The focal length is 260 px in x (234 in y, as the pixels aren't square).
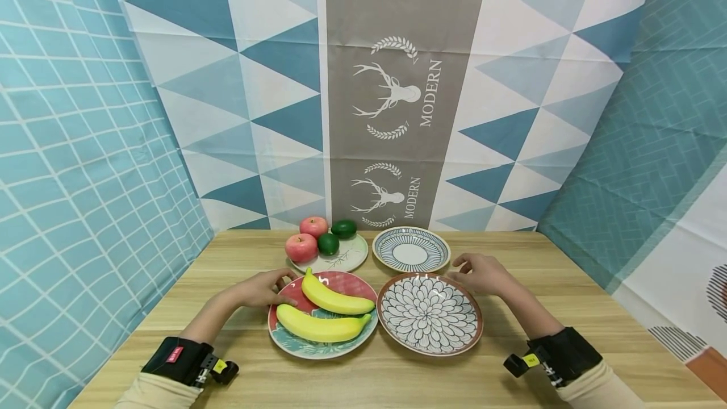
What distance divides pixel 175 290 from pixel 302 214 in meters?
0.354

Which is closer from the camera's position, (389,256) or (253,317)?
(253,317)

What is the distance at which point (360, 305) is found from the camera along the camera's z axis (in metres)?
0.516

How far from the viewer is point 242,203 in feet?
2.444

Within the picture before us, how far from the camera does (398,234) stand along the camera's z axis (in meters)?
0.744

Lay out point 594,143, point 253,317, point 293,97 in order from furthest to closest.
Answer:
point 594,143
point 293,97
point 253,317

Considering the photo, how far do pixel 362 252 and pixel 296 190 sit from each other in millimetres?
264

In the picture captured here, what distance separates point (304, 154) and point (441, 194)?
0.395 meters

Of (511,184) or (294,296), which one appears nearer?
(294,296)

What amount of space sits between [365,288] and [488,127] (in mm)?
511

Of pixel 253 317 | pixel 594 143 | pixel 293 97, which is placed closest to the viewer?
pixel 253 317

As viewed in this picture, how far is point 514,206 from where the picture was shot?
78.9cm

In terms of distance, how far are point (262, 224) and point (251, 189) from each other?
0.133 meters

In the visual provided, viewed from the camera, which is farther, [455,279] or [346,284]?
[346,284]

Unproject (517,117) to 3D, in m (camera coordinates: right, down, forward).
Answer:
(0.348, -0.227, 0.621)

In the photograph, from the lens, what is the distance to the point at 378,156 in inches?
27.04

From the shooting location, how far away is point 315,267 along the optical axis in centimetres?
66.2

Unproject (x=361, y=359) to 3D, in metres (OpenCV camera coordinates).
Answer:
(-0.014, 0.301, 0.459)

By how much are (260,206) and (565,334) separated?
2.413 feet

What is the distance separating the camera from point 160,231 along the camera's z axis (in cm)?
58.5

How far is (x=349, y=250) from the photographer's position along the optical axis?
71.4cm

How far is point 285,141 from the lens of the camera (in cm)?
65.0

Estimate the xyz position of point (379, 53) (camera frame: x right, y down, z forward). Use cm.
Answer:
(2.1, -35.1, 55.3)
